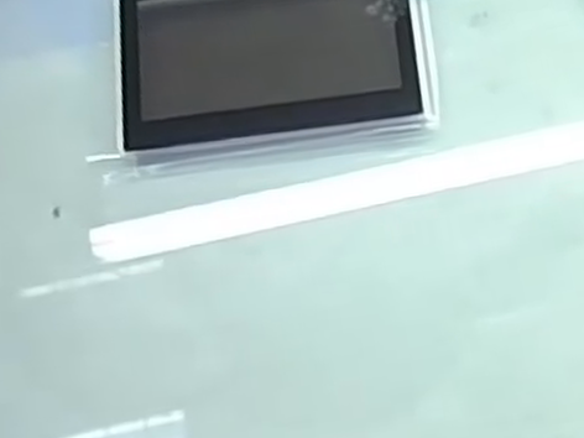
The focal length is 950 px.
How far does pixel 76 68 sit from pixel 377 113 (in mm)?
89

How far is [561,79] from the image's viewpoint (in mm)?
270

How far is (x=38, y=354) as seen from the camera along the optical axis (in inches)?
10.90

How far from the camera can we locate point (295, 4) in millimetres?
285

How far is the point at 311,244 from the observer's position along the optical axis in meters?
0.263

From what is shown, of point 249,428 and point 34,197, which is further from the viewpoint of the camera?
point 34,197

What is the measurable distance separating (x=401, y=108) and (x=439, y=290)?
0.179 ft

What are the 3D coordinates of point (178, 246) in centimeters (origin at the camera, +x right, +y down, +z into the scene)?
(-3.1, 0.8, 27.5)

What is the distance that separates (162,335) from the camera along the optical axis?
27.3 cm

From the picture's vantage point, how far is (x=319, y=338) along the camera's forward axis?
257mm

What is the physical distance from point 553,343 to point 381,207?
5.9 cm

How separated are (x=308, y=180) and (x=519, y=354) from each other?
3.06 inches

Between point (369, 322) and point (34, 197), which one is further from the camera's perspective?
point (34, 197)

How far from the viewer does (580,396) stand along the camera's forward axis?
0.243m

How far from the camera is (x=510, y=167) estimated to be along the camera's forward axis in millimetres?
259

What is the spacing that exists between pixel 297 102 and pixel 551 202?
7.9cm

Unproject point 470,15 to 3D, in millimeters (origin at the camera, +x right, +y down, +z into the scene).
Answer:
(53, -61, 280)

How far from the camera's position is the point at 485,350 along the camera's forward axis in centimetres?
25.0

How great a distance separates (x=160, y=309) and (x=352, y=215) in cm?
5.9

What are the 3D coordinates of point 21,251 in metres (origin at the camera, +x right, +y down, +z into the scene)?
(-0.074, 0.009, 0.283)

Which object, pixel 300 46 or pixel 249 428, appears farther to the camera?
pixel 300 46
